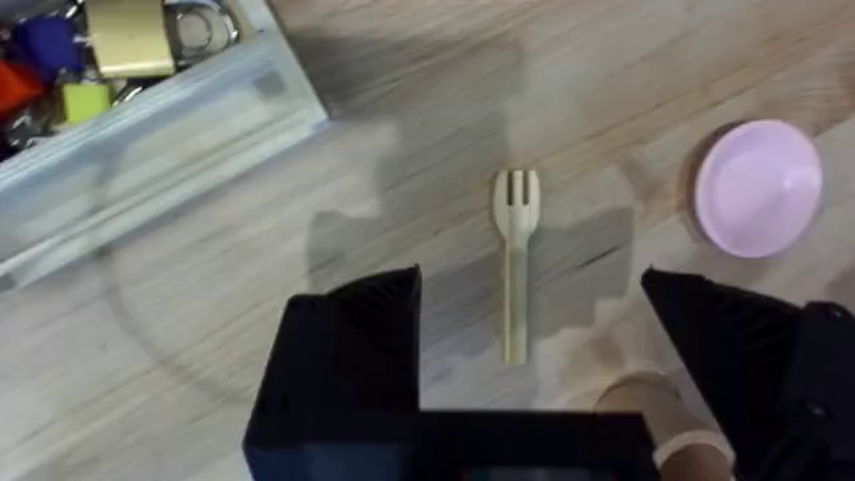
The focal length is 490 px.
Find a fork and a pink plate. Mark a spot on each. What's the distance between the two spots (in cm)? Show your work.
Fork: at (515, 194), depth ≈ 27.0 cm
Pink plate: at (758, 189), depth ≈ 28.7 cm
Offset in the image plane ≈ 14.7 cm
Depth offset = 28.7 - 27.0 = 1.7 cm
Straight-line distance = sqrt(offset in the image plane^2 + depth offset^2) = sqrt(14.7^2 + 1.7^2) = 14.8 cm
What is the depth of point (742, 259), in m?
0.298
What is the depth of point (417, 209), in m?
0.267
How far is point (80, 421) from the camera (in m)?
0.262
